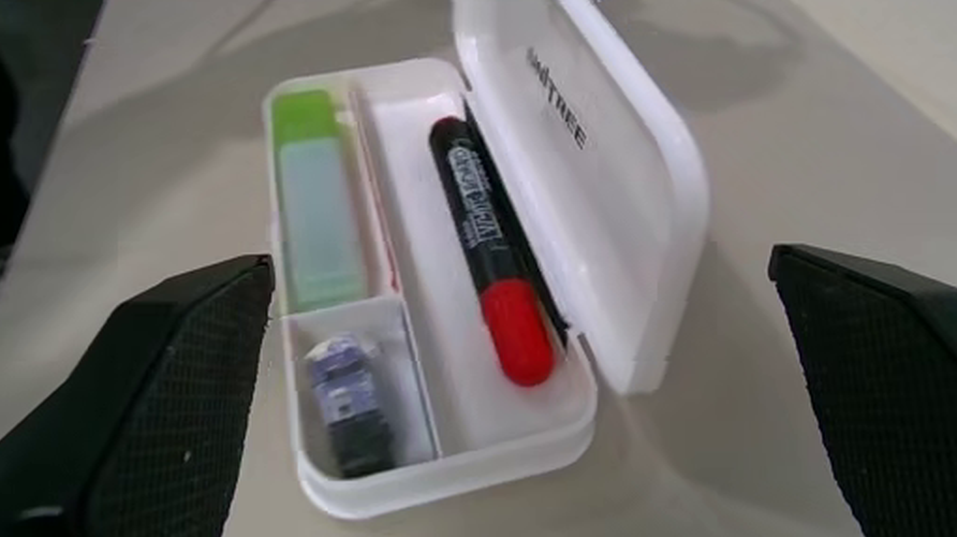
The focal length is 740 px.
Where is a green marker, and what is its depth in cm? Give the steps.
Location: (324, 259)
Endpoints: (281, 204), (350, 193)
Size in pixels = √((350 − 281)² + (204 − 193)²) = 70 px
Actual size ≈ 2.6 cm
Depth = focal length × actual size / size in pixels = 740 × 2.6 / 70 = 27.5 cm
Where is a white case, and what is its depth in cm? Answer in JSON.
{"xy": [596, 156], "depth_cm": 20.2}
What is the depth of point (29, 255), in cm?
27.6
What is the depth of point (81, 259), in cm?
27.7
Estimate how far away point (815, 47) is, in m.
0.381
